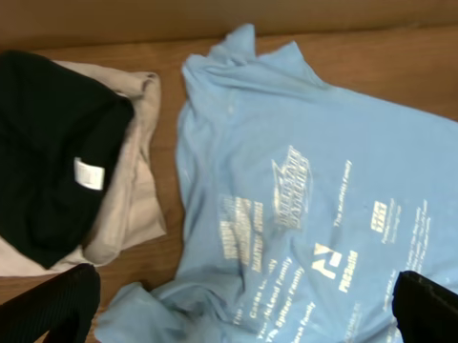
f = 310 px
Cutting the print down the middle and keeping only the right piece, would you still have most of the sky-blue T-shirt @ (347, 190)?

yes

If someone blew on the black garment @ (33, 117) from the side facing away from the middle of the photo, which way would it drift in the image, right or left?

right

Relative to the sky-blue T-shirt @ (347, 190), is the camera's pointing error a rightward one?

no

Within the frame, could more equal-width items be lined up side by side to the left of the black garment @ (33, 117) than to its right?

no

